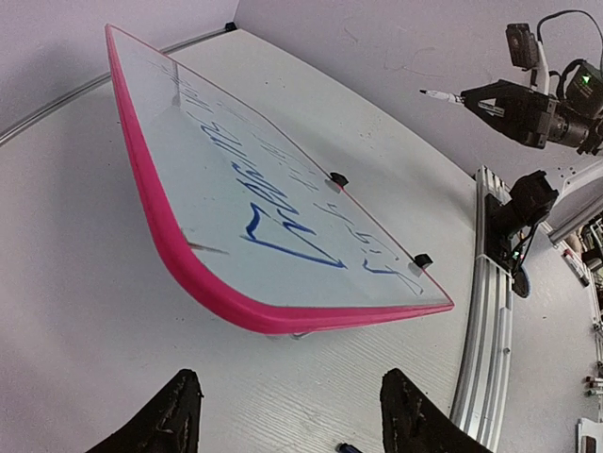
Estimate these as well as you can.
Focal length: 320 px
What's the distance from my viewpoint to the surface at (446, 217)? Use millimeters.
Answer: Approximately 553mm.
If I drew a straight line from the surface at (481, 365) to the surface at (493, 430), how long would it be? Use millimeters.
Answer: Approximately 101mm.
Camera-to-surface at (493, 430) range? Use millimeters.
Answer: Approximately 320mm.
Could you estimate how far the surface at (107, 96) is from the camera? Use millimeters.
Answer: Approximately 430mm.
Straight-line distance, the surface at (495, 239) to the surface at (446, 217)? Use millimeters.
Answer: Approximately 122mm.
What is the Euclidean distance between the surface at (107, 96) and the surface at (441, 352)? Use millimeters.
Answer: Approximately 629mm.
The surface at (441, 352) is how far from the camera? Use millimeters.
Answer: Approximately 383mm.
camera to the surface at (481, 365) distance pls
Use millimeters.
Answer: Approximately 379mm.
